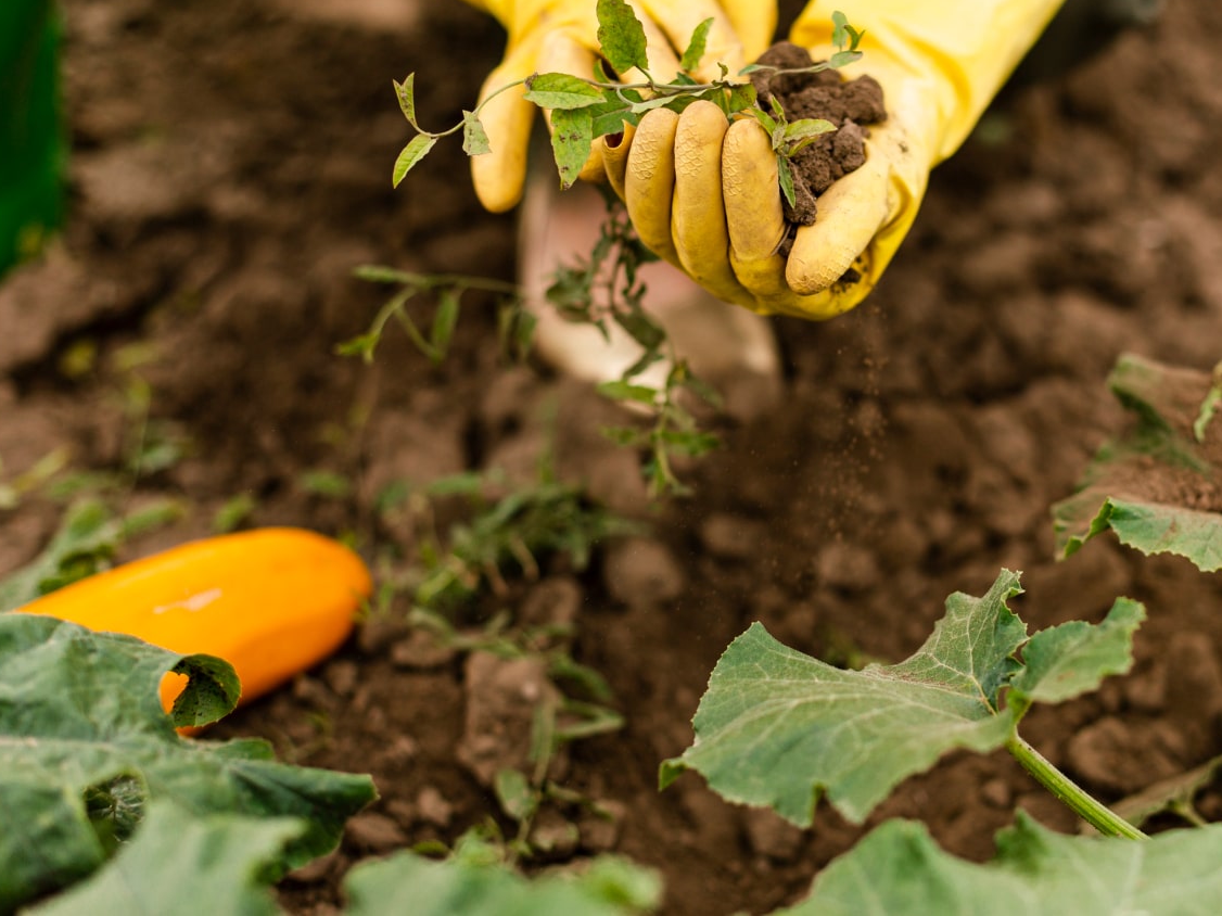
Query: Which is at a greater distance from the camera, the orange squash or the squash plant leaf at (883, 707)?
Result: The farther one is the orange squash.
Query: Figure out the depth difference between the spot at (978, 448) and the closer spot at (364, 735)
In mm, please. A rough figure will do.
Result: That's about 137 millimetres.
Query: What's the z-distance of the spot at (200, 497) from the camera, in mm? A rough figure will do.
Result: I'd estimate 1006 millimetres.
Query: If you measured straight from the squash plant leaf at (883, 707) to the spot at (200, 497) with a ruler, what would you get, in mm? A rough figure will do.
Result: Just about 494 millimetres.
